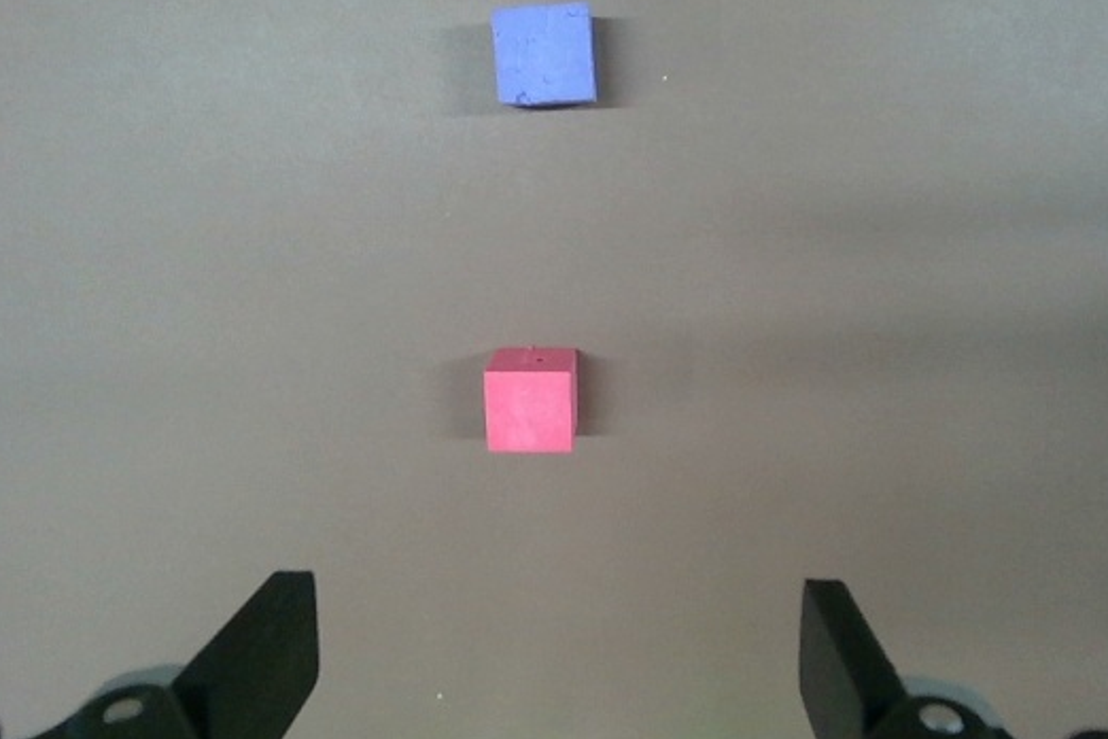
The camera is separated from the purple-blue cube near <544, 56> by 52 centimeters.
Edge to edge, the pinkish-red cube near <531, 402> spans 6 centimeters.
